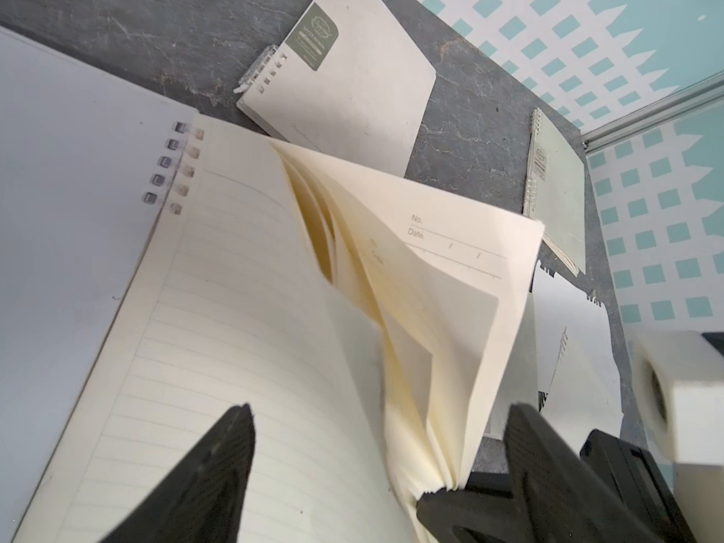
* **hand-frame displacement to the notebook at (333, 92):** left: 1 inch / up: 2 inches / forward: 11 inches
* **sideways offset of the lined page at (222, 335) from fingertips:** left: 4 inches
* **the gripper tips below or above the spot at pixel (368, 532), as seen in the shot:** above
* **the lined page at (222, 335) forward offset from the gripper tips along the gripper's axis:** 4 inches
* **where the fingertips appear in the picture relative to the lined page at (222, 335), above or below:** below
